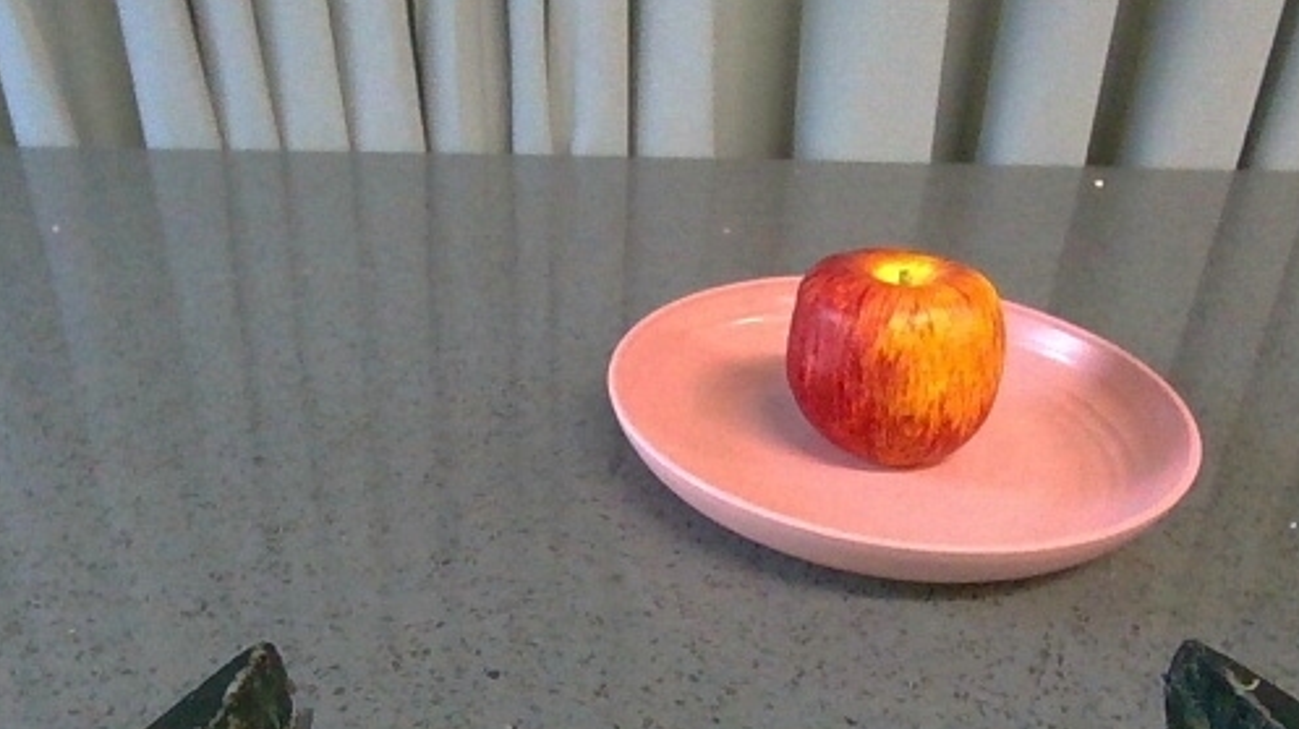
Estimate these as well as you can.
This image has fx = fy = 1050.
Width-wise, the apple comes in at 3 inches.
Along the camera's viewing axis, the apple is 13 inches out.
The plate sits 15 inches from the camera.
